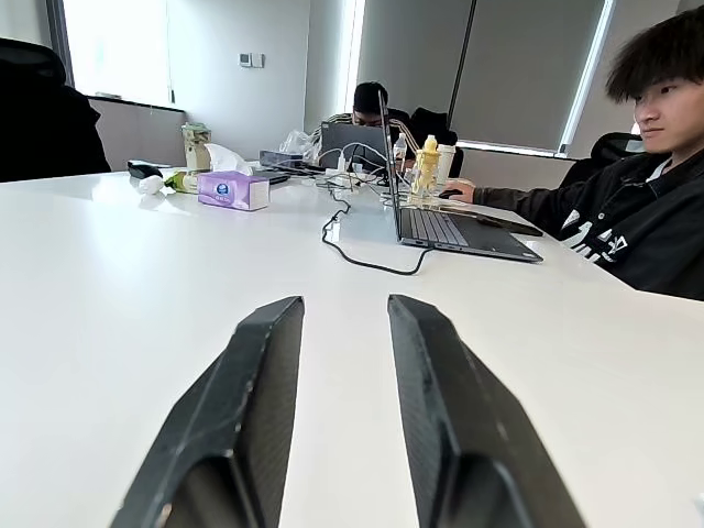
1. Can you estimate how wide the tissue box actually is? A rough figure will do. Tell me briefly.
0.08 m or so.
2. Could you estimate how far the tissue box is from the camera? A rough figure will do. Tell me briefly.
That's 0.73 m.
